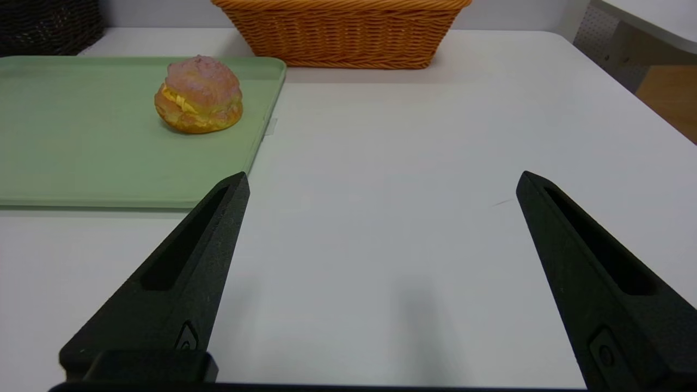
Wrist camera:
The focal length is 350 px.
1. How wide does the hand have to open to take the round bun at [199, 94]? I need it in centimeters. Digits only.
7.8
